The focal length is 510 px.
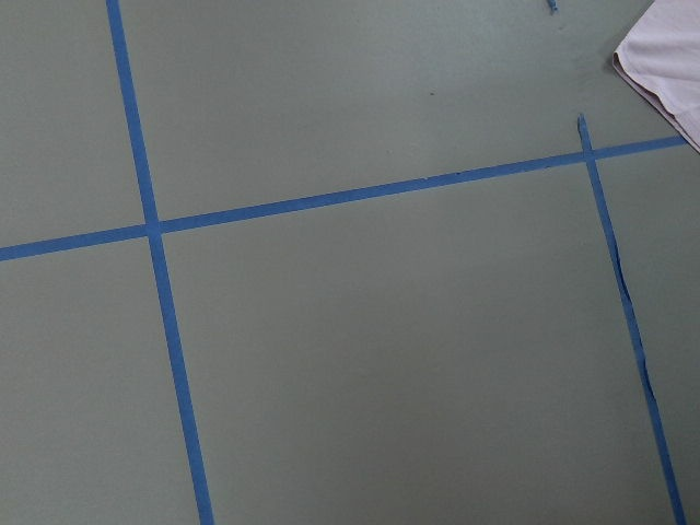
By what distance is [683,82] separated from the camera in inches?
20.24

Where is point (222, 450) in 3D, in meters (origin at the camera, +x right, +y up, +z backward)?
(-0.099, -0.143, -0.394)

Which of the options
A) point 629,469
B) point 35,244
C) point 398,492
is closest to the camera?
point 35,244

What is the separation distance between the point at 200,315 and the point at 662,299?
421mm

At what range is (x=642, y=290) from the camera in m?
0.479

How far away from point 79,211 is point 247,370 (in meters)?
0.180

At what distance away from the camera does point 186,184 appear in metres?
0.412

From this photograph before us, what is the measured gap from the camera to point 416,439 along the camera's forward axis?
42.3 centimetres

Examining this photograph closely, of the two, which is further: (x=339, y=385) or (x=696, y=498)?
(x=696, y=498)

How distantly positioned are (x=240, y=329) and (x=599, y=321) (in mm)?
322

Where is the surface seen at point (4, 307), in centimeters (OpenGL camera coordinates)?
(-25.7, -3.2, -37.7)

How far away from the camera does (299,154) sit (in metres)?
0.432

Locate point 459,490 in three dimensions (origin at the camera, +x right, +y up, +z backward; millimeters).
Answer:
(91, -188, -425)

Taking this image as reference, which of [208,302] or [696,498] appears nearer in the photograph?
[208,302]

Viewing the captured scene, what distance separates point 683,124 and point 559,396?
11.94 inches

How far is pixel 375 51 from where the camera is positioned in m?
0.456

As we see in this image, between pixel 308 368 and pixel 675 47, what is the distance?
1.603 ft

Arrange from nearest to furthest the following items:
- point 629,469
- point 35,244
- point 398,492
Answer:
1. point 35,244
2. point 398,492
3. point 629,469

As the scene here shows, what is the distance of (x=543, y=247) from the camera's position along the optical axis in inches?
18.28

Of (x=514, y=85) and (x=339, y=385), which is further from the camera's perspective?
(x=514, y=85)

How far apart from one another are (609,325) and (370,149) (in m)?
0.272

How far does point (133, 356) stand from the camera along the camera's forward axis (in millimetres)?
390

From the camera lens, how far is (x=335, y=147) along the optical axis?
0.439 m
